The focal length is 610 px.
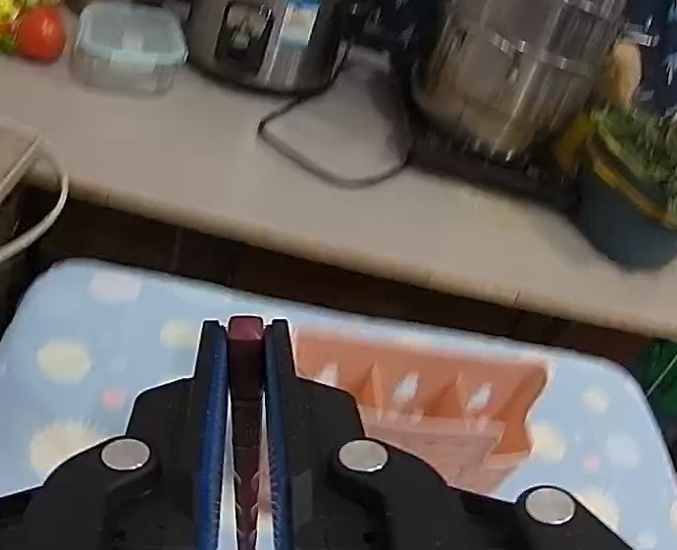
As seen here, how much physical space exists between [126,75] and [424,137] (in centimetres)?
41.5

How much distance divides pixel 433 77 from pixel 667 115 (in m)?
0.57

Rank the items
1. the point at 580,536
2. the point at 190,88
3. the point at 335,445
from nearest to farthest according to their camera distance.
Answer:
the point at 580,536 < the point at 335,445 < the point at 190,88

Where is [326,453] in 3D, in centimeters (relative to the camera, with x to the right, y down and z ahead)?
(-0.1, 2.6, 8.4)

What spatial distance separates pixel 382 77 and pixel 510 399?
0.79 meters

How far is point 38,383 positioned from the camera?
43.7 cm

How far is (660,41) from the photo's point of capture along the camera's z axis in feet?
3.22

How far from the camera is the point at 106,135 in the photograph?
65.5 cm

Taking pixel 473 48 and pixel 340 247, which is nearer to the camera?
pixel 340 247

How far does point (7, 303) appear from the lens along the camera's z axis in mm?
730

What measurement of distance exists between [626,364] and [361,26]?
81.4cm

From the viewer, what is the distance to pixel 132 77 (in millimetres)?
717

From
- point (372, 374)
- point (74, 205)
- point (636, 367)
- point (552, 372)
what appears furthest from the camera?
point (636, 367)

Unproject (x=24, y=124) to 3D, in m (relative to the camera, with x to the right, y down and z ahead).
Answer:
(-0.364, -0.169, 0.617)

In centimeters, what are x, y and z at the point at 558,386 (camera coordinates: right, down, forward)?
(24.3, 12.7, 62.8)

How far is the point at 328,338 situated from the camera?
38.7 cm

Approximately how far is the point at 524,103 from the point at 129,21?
566 millimetres

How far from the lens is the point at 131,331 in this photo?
51.3 cm

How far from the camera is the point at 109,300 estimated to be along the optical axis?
0.53 meters

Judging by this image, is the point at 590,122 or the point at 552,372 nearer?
the point at 552,372

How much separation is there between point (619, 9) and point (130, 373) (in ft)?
2.43

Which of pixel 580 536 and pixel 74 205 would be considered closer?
pixel 580 536

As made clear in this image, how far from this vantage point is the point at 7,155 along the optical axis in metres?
0.52
